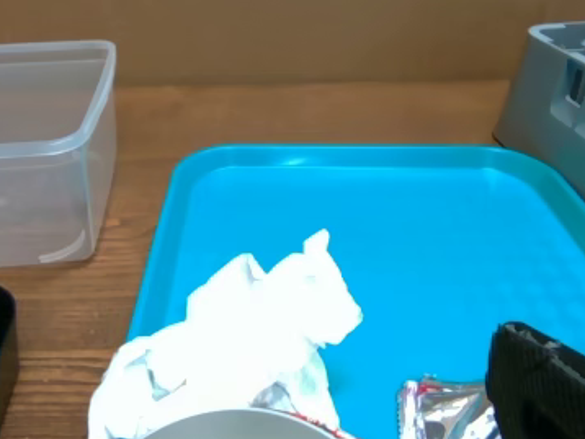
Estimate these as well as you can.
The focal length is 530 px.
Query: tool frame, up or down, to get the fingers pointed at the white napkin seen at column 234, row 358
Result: down
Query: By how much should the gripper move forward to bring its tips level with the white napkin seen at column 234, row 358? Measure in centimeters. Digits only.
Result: 10.4
